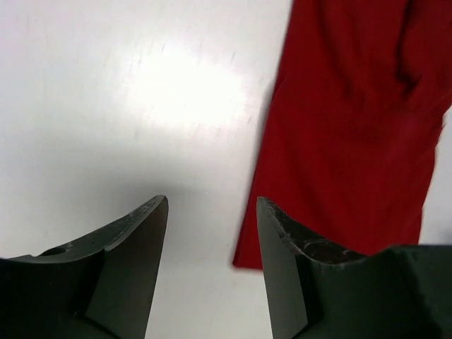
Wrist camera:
the cloth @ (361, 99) left-right relation to gripper - right
fingertip plane to the cloth - 16.3 cm
